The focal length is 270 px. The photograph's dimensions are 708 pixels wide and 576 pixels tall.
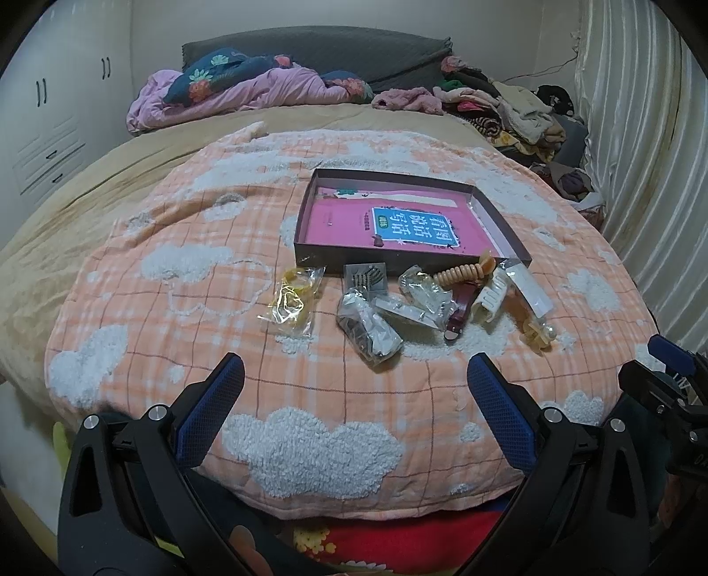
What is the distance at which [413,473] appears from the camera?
0.634 feet

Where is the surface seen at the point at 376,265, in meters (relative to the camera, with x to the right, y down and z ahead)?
(0.025, -0.017, 0.285)

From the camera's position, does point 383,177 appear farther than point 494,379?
Yes

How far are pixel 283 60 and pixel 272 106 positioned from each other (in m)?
0.539

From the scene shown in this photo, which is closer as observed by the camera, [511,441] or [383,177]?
[511,441]

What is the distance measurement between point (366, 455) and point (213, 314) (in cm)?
20.0

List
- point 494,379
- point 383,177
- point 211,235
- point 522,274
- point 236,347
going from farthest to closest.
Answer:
point 383,177 > point 211,235 > point 522,274 > point 236,347 > point 494,379

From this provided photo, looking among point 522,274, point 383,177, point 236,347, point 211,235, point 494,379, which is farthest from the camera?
point 383,177

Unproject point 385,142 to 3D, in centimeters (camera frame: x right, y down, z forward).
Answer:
(9.6, -41.8, 73.6)

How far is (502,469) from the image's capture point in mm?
195

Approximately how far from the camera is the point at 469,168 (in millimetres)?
656

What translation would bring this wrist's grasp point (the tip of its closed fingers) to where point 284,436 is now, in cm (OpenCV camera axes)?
(-5.6, 9.2, 6.4)

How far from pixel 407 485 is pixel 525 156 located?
1.977 metres

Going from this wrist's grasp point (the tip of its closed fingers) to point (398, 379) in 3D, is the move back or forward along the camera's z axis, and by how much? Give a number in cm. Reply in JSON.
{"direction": "forward", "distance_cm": 10.0}

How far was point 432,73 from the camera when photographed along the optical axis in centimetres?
158.8

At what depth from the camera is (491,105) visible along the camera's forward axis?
1323 mm

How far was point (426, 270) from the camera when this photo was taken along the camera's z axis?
307 millimetres

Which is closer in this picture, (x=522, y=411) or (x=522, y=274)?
(x=522, y=411)

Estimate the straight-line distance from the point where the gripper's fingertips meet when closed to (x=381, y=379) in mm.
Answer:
115

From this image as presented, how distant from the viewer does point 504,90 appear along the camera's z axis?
1412mm

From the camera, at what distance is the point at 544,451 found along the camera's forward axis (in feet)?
0.159

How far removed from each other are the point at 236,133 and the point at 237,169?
31.0 cm

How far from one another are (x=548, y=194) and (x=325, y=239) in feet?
2.172

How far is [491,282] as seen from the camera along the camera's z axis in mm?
287

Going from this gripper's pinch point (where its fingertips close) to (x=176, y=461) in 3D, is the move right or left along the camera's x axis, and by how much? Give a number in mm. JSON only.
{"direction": "left", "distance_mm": 47}

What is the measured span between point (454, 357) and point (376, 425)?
0.101 meters

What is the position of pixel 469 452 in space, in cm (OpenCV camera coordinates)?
(10.7, 15.6, 19.8)
